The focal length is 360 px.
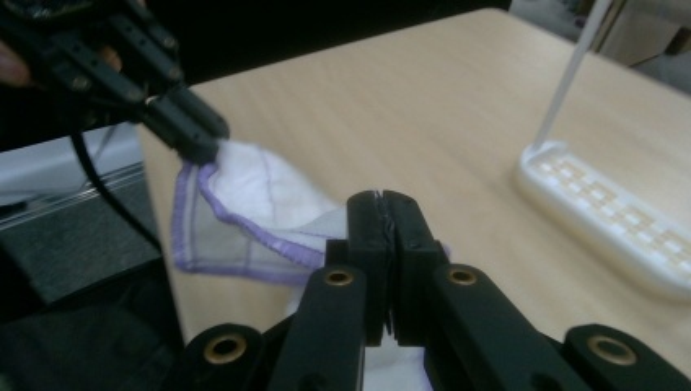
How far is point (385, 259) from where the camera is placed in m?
0.079

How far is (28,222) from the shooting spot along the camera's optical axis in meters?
1.106

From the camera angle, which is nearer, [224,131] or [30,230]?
[224,131]

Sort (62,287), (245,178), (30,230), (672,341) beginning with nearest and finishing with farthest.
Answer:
(245,178)
(672,341)
(62,287)
(30,230)

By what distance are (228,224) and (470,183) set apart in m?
0.244

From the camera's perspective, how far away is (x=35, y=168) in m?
1.094

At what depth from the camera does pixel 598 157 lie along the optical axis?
14.08 inches

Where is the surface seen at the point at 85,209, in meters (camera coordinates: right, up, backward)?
(-0.839, -0.046, -1.138)

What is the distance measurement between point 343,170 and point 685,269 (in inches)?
10.97

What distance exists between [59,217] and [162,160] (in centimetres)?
105.1

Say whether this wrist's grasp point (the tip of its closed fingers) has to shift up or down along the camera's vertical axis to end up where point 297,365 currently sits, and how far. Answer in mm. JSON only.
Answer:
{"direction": "down", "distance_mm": 17}

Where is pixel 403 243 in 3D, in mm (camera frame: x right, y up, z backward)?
(13, -11, -79)

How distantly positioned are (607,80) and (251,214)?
50.4cm

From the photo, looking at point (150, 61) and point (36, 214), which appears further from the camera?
point (36, 214)

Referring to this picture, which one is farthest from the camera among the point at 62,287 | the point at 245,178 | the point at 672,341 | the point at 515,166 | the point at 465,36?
the point at 62,287

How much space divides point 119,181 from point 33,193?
0.804 ft

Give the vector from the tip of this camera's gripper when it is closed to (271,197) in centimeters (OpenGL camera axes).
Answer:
(-4.4, 0.5, -5.8)

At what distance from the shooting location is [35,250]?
41.01 inches

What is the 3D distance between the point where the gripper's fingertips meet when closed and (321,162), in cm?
24.8

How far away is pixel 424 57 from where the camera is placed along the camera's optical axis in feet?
1.622

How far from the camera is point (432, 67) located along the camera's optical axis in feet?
1.563

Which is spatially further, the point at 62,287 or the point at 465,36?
the point at 62,287

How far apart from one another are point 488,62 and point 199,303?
46.0cm

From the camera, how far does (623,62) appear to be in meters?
1.576

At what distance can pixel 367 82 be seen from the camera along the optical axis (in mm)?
453

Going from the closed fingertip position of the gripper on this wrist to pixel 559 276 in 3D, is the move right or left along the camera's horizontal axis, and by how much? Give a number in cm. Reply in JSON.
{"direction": "right", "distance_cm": 15.6}

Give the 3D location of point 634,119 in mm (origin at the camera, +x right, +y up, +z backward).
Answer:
(329, 86, -399)
